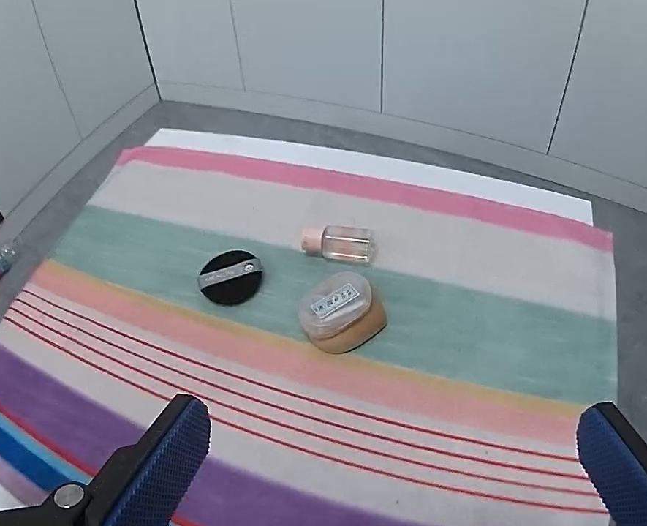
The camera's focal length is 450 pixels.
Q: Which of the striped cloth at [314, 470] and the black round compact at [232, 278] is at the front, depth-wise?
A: The striped cloth.
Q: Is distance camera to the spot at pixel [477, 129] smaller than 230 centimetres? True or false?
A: True.
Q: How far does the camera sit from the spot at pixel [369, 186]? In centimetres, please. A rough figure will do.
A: Approximately 45 centimetres.
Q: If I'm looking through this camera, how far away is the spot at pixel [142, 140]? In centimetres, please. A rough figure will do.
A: Approximately 140 centimetres.
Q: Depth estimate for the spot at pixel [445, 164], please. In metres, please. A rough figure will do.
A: Approximately 1.17 metres.
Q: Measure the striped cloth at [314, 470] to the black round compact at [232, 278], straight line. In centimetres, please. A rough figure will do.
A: Approximately 17 centimetres.
